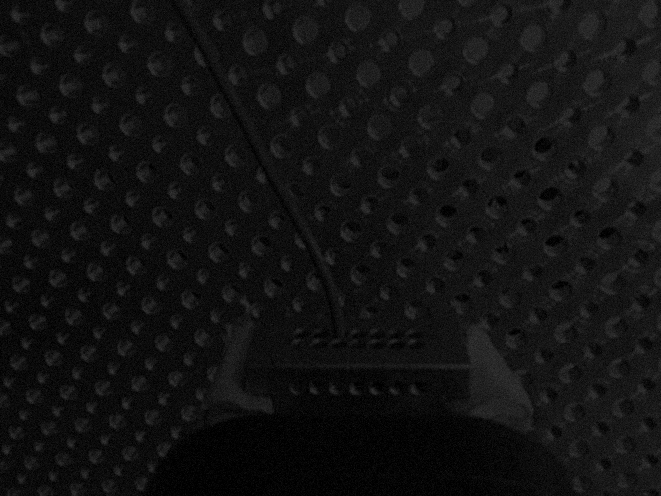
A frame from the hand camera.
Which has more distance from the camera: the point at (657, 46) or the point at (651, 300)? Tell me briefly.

The point at (651, 300) is farther.

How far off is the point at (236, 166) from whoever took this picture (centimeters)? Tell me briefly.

Looks like 25.8cm.

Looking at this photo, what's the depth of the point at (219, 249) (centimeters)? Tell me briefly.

Close to 27.9cm.

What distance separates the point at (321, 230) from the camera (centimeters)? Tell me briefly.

26.2cm.

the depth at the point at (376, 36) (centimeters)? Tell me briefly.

I'd say 23.1cm.

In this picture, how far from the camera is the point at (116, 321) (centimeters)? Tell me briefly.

Its depth is about 29.6cm.

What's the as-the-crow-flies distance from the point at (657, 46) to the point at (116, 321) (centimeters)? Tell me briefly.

It's about 25.2cm.

